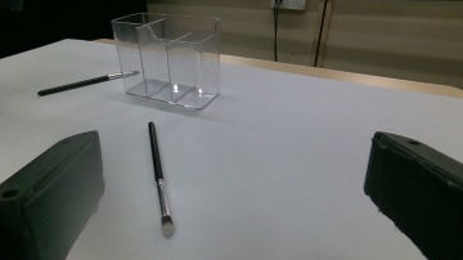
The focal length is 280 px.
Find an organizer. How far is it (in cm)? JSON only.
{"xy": [166, 44], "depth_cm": 32.2}
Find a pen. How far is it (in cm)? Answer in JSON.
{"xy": [166, 222], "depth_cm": 19.8}
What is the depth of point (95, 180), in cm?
8.0
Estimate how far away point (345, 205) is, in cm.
21.3
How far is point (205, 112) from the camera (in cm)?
34.5
